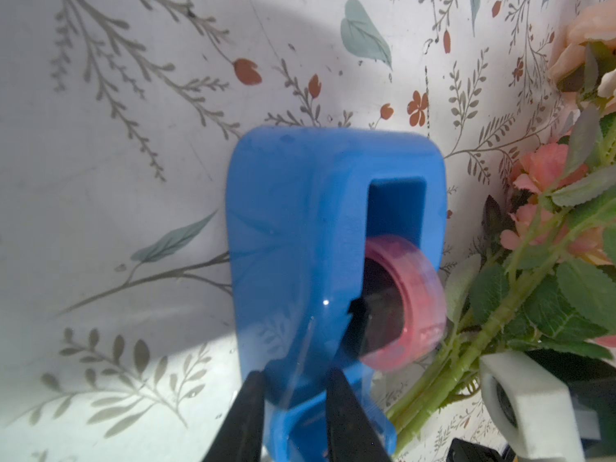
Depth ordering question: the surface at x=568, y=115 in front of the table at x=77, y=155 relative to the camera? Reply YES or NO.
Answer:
NO
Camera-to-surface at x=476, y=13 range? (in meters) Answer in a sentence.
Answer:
I'd say 0.146 m.
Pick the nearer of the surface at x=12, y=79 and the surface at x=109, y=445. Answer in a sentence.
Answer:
The surface at x=12, y=79 is the nearer one.
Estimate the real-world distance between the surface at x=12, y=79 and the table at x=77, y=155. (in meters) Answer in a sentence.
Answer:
I'd say 0.018 m.
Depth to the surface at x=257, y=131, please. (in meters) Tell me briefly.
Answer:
Maybe 0.086 m.
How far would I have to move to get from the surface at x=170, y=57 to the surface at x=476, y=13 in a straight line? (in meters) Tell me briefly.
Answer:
Just about 0.158 m.
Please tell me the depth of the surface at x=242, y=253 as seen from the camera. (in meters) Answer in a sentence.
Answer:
It's about 0.089 m away.
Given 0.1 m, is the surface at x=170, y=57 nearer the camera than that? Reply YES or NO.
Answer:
YES
